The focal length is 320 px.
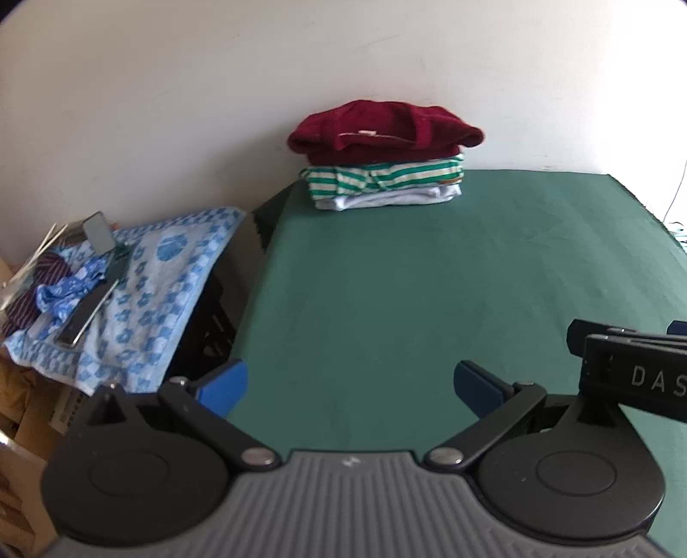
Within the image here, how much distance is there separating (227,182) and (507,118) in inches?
22.64

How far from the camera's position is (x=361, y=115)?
431mm

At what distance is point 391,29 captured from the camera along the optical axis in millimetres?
416

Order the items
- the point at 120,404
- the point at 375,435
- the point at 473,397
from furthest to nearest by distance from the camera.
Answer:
the point at 375,435 → the point at 473,397 → the point at 120,404

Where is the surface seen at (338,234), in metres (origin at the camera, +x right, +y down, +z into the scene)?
(-0.021, -0.072, 0.454)

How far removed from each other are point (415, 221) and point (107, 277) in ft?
1.836

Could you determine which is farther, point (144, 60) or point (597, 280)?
point (144, 60)

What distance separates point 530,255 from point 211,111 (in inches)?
23.46

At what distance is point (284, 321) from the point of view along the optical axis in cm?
34.6

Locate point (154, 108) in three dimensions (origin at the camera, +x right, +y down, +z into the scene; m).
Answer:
(-0.398, -0.352, 0.484)

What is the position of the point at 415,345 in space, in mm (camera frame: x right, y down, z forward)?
(61, 60, 310)

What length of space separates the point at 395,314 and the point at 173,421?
0.919 feet

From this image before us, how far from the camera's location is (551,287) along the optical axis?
0.344 m

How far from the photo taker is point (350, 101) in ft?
1.659

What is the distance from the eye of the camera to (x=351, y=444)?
24.4cm

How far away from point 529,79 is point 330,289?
540 mm

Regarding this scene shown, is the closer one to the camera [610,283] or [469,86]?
[610,283]

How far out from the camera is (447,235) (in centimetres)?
43.1

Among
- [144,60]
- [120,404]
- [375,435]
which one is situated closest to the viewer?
[120,404]

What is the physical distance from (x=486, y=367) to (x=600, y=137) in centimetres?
63.1

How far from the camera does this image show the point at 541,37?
389mm

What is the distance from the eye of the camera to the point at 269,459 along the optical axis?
0.198 feet

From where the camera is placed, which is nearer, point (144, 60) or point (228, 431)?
point (228, 431)
